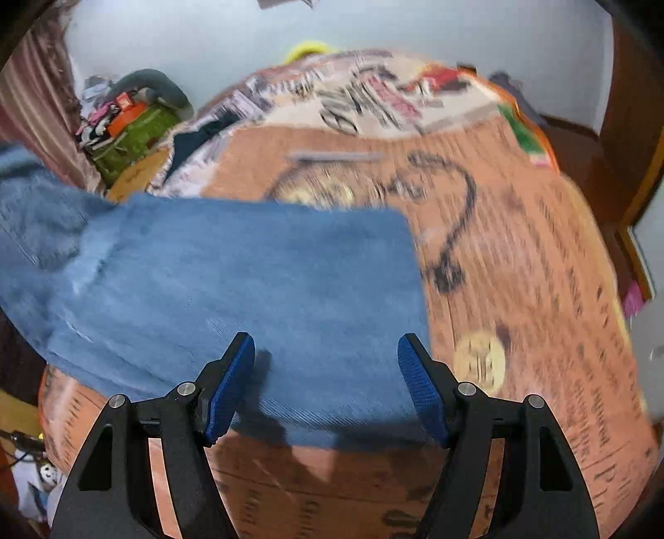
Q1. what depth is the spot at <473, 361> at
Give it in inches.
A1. 4.8 inches.

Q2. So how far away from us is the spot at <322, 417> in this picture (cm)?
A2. 10.9 centimeters.

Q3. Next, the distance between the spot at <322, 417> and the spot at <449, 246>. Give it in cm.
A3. 15.6 centimeters.

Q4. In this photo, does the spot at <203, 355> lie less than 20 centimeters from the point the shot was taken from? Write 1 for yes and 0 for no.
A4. 1

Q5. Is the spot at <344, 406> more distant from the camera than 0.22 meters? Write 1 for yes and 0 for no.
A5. 0

